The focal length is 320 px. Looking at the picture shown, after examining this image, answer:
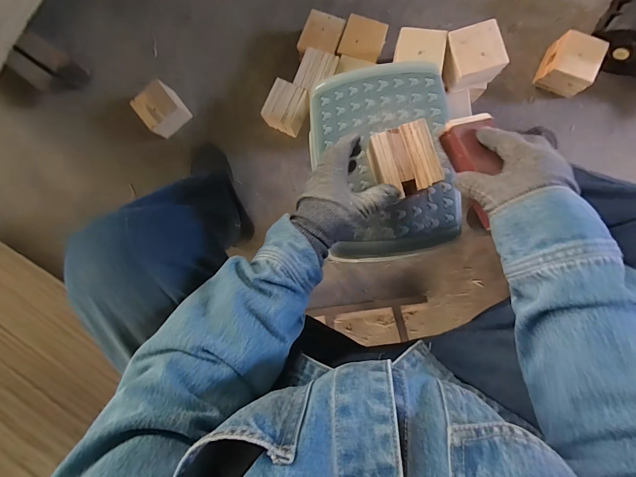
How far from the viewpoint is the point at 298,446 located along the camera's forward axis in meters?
0.21

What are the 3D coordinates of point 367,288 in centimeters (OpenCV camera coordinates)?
(12.4, 12.6, 82.7)

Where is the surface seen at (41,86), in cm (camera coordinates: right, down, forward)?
(-81.9, -44.9, 92.1)

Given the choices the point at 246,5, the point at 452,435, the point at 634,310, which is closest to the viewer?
the point at 452,435

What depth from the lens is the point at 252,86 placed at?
2.822ft

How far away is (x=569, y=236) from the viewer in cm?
31.0

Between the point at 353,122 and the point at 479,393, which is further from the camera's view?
the point at 353,122

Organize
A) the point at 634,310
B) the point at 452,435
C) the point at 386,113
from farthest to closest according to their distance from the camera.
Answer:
the point at 386,113 > the point at 634,310 > the point at 452,435

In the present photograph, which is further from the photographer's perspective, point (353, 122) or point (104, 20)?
point (104, 20)

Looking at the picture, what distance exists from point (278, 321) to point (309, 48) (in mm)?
672

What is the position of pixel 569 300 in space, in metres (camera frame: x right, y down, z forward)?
(0.222, 0.054, 0.297)

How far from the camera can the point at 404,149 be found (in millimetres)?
429

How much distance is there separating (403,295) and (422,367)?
0.49 meters

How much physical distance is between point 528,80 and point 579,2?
0.21 metres

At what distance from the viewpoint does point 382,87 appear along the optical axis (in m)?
0.52

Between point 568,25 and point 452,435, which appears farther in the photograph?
point 568,25

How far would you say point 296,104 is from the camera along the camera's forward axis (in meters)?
0.76

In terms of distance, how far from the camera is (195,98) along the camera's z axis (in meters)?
0.92

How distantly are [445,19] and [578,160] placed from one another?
1.560 feet

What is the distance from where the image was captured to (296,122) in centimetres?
77.7

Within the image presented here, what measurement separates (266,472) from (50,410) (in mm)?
703

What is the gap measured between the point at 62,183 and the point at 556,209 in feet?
4.29

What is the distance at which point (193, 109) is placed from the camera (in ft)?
2.98
